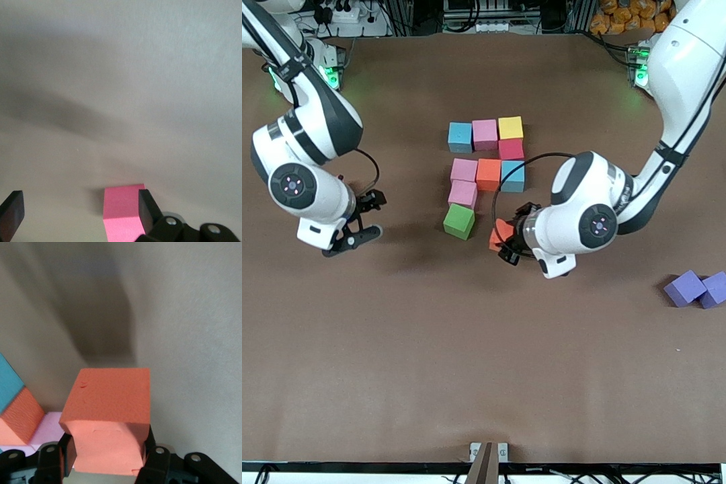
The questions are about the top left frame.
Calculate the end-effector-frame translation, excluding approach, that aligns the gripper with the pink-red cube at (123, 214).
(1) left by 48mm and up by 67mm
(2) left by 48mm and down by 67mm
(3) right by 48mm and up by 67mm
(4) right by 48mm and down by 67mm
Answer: (4) right by 48mm and down by 67mm
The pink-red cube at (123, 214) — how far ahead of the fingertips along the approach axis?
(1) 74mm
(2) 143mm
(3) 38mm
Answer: (1) 74mm
